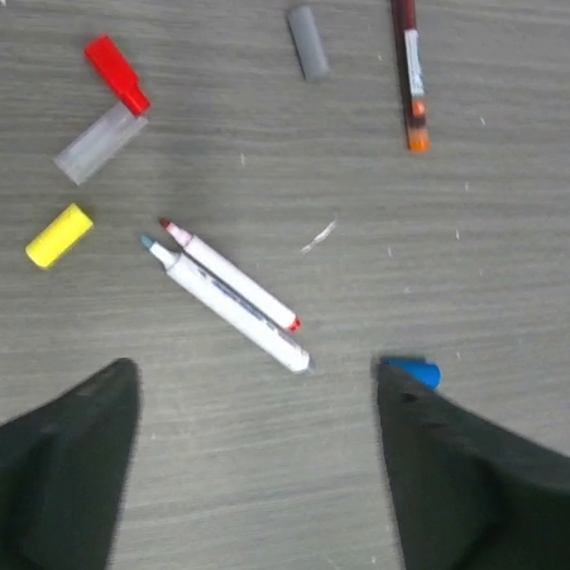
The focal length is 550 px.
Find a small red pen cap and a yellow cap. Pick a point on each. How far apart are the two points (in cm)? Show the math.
Small red pen cap: at (105, 57), depth ~ 23.0 cm
Yellow cap: at (72, 224), depth ~ 24.3 cm
Offset across the image ~ 7.1 cm
Depth offset = 24.3 - 23.0 = 1.3 cm
Total distance = sqrt(offset across the image**2 + depth offset**2) = sqrt(7.1**2 + 1.3**2) = 7.2 cm
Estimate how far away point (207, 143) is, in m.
0.260
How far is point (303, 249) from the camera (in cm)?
28.3
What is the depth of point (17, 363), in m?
0.256
